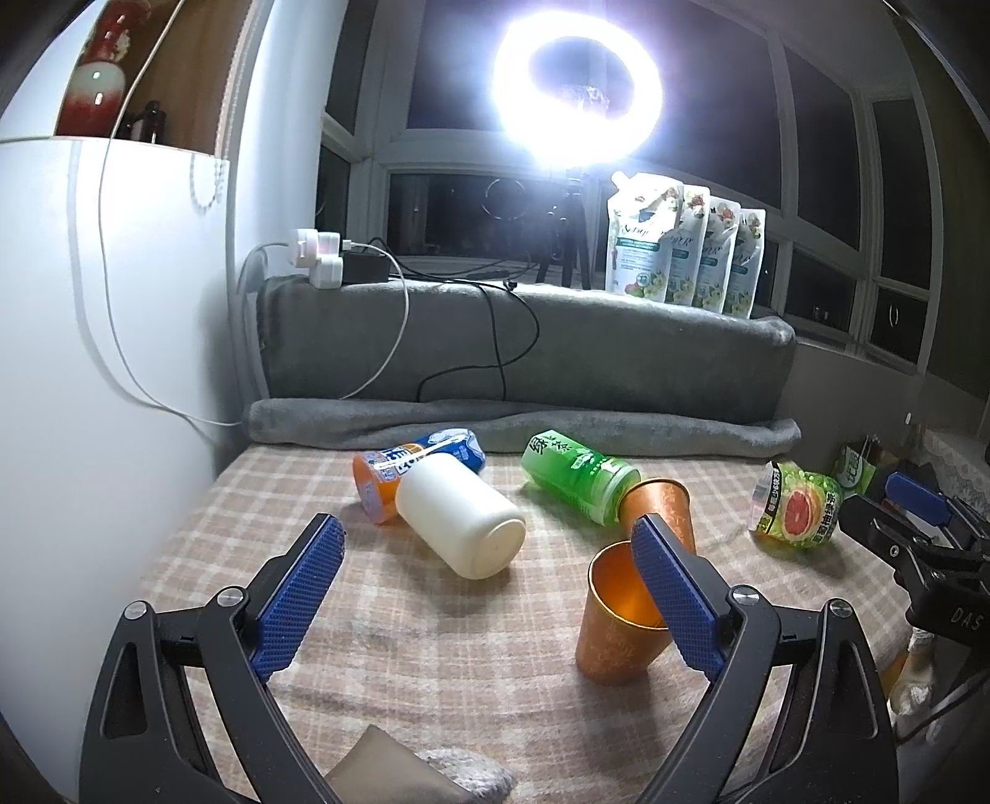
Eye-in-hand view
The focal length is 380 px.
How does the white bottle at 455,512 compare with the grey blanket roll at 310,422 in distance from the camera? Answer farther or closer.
closer
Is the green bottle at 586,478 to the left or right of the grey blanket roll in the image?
right
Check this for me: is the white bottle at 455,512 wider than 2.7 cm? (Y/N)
Y
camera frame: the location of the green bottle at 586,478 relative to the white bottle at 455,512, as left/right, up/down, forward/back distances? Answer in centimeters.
right by 11.5, up by 1.1, forward by 7.1
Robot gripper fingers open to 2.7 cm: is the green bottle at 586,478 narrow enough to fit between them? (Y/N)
N
